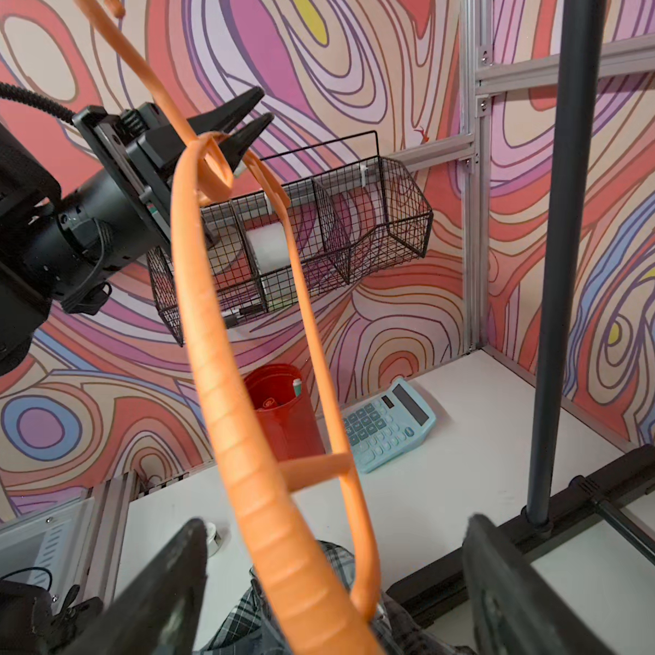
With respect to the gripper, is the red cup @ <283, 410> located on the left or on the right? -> That's left.
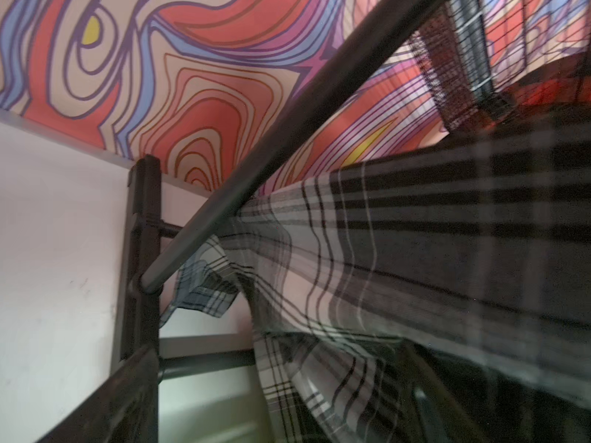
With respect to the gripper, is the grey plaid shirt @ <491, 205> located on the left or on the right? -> That's right.
